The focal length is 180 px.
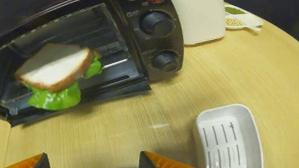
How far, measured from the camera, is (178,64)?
0.865 feet

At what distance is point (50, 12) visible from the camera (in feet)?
0.49

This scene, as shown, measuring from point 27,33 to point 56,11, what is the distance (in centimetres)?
4.6

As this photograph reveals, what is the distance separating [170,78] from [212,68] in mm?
81

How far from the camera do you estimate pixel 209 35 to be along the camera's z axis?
0.32m

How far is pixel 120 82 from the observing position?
276 mm

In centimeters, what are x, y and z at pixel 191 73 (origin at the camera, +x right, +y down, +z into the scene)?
(7.5, -2.1, 30.4)

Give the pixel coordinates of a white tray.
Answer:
[229,143]

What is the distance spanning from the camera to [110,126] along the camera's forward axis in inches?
10.67

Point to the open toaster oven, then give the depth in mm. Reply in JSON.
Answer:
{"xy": [152, 32], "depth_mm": 193}

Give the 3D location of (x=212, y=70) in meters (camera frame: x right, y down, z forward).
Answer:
(0.114, -0.028, 0.299)

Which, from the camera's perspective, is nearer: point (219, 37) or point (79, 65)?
point (79, 65)

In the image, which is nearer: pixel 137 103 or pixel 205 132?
pixel 205 132

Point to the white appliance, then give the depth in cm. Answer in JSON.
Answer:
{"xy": [198, 11], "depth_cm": 27.0}

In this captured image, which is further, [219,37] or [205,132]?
[219,37]

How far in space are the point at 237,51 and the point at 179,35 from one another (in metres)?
0.17

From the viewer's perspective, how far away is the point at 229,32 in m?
0.36

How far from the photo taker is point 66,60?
234 mm

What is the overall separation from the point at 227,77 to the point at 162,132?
15.3 centimetres

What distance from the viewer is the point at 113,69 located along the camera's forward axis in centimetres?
28.7

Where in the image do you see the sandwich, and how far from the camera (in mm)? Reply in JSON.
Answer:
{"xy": [58, 76], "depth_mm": 205}
